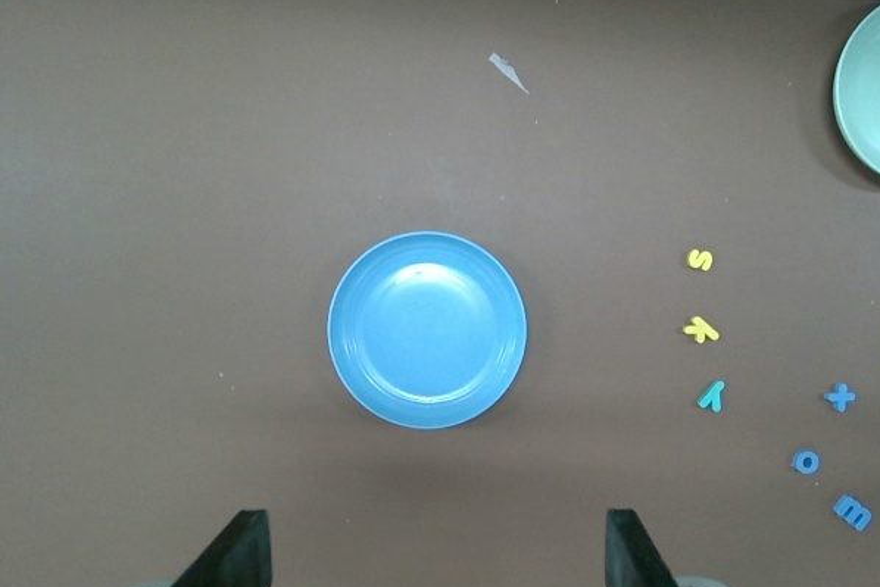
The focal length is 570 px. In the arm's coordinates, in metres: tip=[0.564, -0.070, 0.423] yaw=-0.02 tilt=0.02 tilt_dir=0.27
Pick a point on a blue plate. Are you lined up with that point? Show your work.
Blue plate: at (427, 321)
Going straight down, the gripper lands at: (458, 333)
Offset right in the picture ≈ -0.031 m
Offset up in the picture ≈ 0.013 m
Picture right, in the arm's axes = (cos(yaw), sin(yaw)) = (cos(-0.02), sin(-0.02)) = (1.000, -0.020)
Picture up, in the arm's axes = (-sin(yaw), cos(yaw)) = (0.020, 1.000)
Move = offset right × picture right + offset up × picture up = -0.031 × (1.000, -0.020) + 0.013 × (0.020, 1.000) = (-0.031, 0.014) m
Goal = tip + move = (0.564, -0.070) + (-0.031, 0.014) = (0.533, -0.056) m
Length of the move = √((-0.031)² + 0.014²) = 0.034 m
Lined up (within 0.02 m)? 0.034 ≥ 0.02, so no
